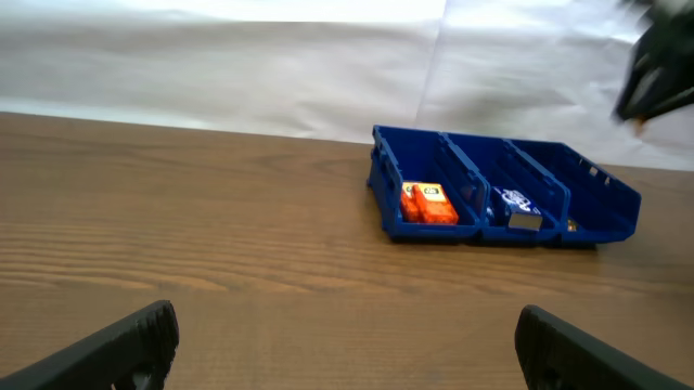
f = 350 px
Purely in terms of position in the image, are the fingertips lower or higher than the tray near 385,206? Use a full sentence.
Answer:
The fingertips are lower in the image.
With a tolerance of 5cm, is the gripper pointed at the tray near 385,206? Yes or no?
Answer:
No
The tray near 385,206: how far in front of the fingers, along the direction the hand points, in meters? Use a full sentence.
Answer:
Along the gripper's pointing direction, the tray near 385,206 lies ahead of the fingertips by 0.284m.
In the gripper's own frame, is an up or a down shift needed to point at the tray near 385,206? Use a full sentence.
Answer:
To aim directly at the tray near 385,206, the end effector must shift, in its own frame, down.
